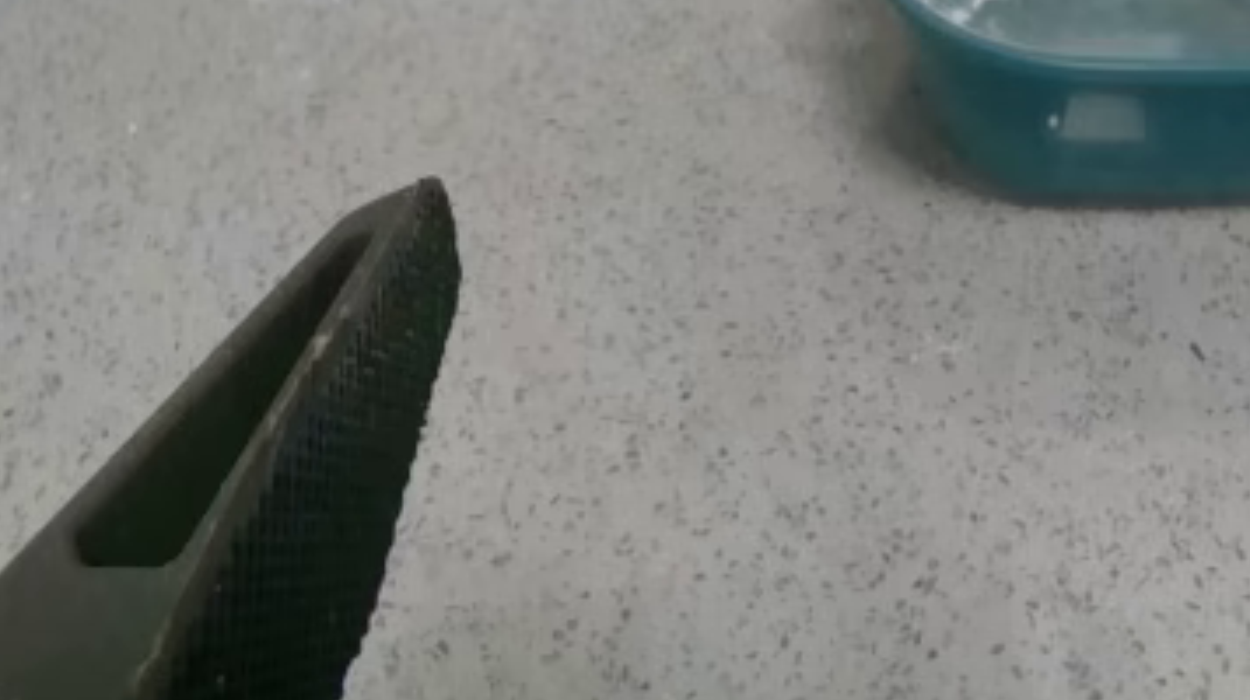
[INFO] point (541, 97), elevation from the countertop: 0 millimetres
